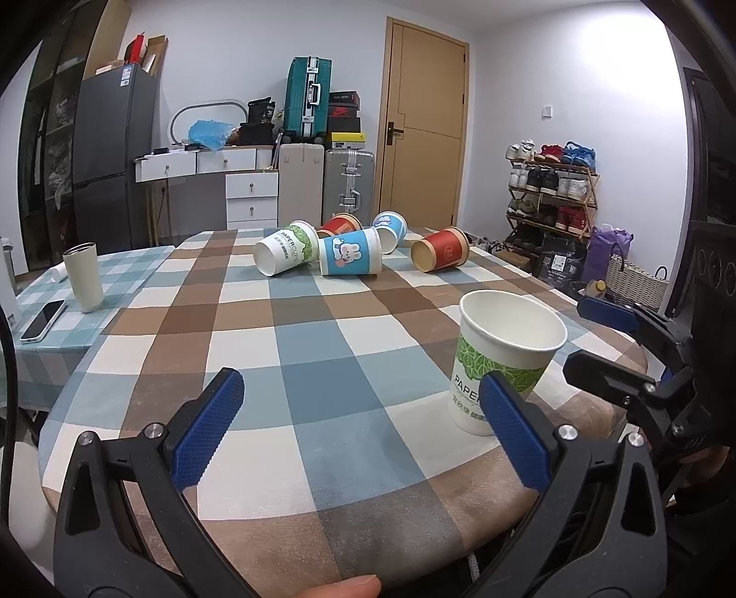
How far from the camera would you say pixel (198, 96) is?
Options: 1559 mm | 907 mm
1559 mm
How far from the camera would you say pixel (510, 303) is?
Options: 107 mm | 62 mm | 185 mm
185 mm
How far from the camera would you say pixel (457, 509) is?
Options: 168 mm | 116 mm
116 mm
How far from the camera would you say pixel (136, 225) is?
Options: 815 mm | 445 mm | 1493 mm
1493 mm
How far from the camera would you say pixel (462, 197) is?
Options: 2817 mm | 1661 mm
2817 mm
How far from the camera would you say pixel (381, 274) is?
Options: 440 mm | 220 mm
440 mm
